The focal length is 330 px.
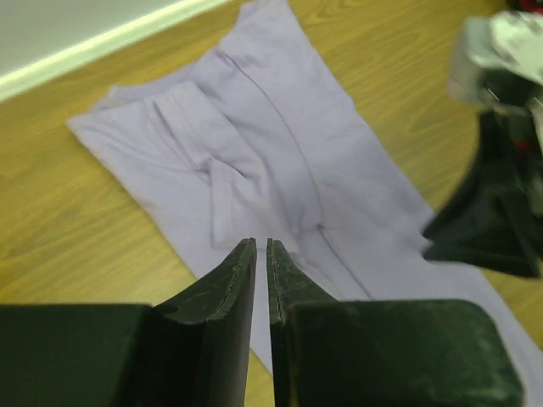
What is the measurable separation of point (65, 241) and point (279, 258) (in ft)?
0.940

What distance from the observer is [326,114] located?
1.179 feet

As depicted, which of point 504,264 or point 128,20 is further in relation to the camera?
point 128,20

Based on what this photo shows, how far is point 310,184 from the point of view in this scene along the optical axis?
34.6 cm

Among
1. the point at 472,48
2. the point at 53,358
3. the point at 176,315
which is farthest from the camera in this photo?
the point at 472,48

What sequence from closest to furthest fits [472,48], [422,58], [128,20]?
[472,48]
[128,20]
[422,58]

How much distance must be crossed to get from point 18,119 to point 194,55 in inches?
7.40

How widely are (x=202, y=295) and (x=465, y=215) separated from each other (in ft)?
0.719

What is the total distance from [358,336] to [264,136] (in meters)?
0.317

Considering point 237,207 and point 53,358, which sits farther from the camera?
point 237,207

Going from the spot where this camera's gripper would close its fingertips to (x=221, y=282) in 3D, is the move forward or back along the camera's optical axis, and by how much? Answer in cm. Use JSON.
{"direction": "back", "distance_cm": 5.7}

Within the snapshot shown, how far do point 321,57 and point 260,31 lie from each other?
0.075m

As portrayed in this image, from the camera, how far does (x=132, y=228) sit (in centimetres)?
32.5

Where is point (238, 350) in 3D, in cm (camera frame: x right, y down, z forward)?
(-0.8, 3.1, 7.1)

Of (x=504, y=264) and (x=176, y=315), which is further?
(x=504, y=264)

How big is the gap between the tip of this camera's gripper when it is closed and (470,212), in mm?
166

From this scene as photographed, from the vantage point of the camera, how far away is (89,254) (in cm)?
31.7

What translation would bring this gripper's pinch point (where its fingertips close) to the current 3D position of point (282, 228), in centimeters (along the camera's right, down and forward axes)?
(1.4, 0.4, 18.9)

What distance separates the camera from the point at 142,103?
328mm

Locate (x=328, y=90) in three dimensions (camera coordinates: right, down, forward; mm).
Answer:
(60, -130, 363)

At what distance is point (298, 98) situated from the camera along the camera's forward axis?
35.5 centimetres

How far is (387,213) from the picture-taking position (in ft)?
1.168

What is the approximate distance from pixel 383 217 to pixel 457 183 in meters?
0.102

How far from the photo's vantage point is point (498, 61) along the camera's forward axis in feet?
0.447

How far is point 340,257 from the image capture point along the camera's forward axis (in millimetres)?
343

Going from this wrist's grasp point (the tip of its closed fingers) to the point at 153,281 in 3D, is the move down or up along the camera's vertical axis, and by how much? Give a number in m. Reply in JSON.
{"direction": "down", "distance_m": 0.055}

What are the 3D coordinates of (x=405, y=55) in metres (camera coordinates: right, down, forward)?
(0.156, -0.181, 0.390)
